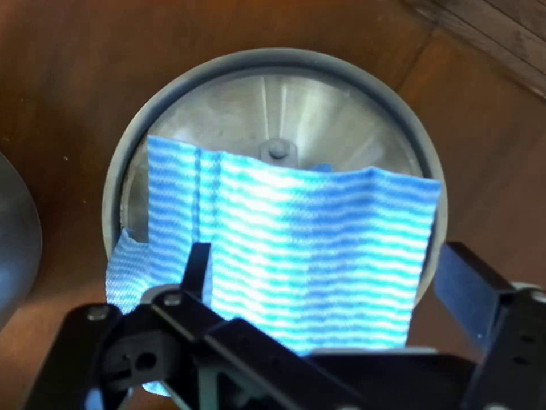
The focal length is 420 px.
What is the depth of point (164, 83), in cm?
22.0
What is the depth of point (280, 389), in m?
0.075
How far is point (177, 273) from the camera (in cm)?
19.7
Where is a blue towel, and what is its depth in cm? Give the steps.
Location: (316, 234)
Edges: (149, 222), (419, 278)
Apparent size = sqrt((419 - 149)^2 + (278 - 222)^2) = 276 px
Real size: about 12.3 cm
Distance from the camera = focal length * real size / apparent size = 420 * 12.3 / 276 = 18.7 cm
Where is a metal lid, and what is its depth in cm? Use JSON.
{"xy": [281, 106], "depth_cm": 22.1}
